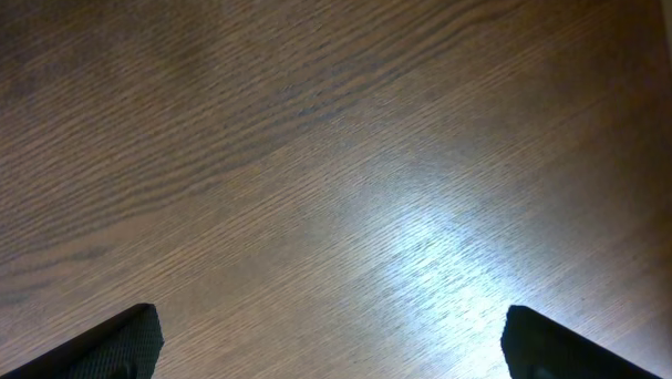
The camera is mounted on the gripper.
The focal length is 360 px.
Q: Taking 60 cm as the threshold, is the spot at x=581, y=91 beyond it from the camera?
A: no
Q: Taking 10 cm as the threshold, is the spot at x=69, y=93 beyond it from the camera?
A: yes
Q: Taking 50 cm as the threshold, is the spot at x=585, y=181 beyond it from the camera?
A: no
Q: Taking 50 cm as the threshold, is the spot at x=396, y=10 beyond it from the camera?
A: no
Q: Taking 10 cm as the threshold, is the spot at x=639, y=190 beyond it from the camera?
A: yes
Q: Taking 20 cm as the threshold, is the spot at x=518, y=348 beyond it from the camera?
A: no
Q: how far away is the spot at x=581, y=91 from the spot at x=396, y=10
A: 13.9 cm
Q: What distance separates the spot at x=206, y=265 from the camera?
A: 21.7 cm
